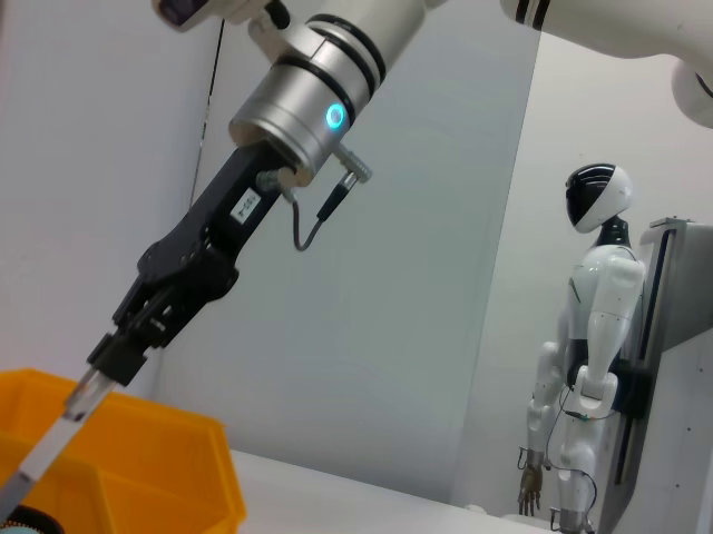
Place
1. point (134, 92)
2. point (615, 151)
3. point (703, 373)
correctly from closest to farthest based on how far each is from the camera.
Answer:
point (134, 92) → point (703, 373) → point (615, 151)

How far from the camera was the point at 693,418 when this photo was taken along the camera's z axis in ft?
6.046

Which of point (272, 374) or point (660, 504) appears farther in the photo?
point (660, 504)

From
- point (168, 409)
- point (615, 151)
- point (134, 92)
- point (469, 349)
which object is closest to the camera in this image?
point (168, 409)

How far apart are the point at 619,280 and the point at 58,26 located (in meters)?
1.581

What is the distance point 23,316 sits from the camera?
0.590 m

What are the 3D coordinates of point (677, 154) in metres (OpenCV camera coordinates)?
(1.168, -0.413, 2.438)

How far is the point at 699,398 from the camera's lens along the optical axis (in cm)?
184.4

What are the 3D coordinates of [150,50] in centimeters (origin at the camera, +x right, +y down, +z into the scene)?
(-20.6, -22.8, 71.1)

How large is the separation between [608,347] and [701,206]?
37.94 inches

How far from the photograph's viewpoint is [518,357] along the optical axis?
2.549 m

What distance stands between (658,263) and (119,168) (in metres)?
1.648

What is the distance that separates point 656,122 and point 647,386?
1056 mm

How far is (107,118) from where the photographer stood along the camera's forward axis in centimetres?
65.4

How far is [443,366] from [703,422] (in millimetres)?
1345

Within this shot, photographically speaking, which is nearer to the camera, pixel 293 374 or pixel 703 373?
pixel 293 374

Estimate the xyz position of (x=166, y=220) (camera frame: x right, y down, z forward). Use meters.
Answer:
(-0.223, -0.060, 0.830)

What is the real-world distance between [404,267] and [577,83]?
6.398 feet

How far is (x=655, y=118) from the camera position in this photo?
244.3 cm

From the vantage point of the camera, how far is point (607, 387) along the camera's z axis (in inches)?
69.42

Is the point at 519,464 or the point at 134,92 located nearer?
the point at 134,92

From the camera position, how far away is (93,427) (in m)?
0.525

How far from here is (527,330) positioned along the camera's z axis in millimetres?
2544
